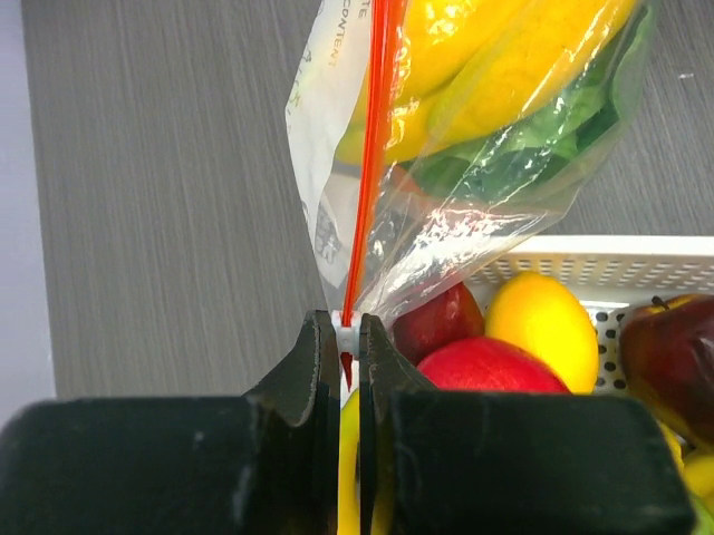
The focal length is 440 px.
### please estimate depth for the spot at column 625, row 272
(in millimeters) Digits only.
241

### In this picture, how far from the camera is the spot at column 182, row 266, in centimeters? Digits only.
41.3

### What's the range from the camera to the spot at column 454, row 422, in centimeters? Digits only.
3.3

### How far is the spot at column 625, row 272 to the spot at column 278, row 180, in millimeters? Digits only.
274

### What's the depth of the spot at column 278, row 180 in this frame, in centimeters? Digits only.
38.6

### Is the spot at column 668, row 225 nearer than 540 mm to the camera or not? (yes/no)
Yes

